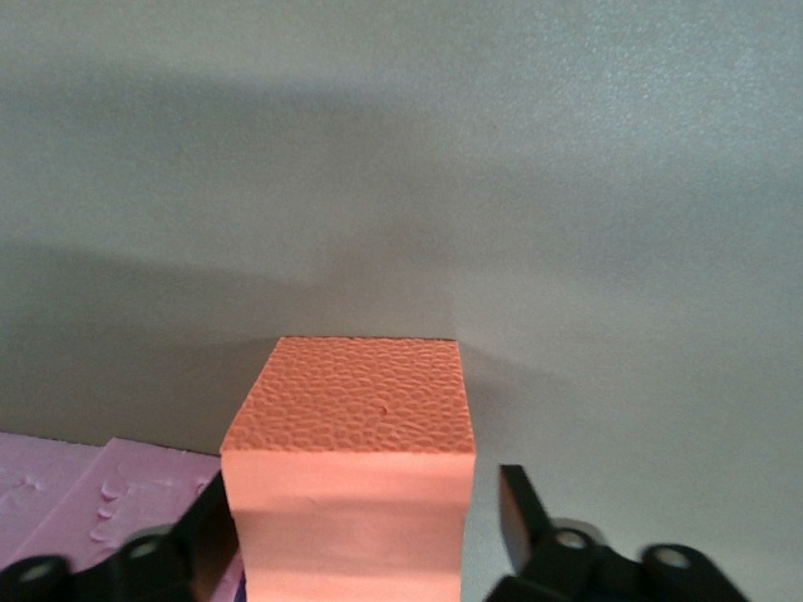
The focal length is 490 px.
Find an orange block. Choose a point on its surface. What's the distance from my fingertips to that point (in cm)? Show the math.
Where the fingertips would meet: pixel (372, 479), depth ≈ 16.4 cm
Orange block: pixel (346, 450), depth ≈ 11.2 cm
Ahead = object depth - fingertip depth = 11.2 - 16.4 = -5.2 cm
Right of the fingertips ≈ -0.2 cm
Down from the fingertips ≈ -2.6 cm
Distance = √(ahead² + right² + down²) = √((-5.2)² + (-0.2)² + (-2.6)²) = 5.8 cm
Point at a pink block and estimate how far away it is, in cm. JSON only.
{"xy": [40, 469], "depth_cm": 16.8}
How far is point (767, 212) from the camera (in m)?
0.15
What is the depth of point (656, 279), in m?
0.16
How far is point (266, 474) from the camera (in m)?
0.11
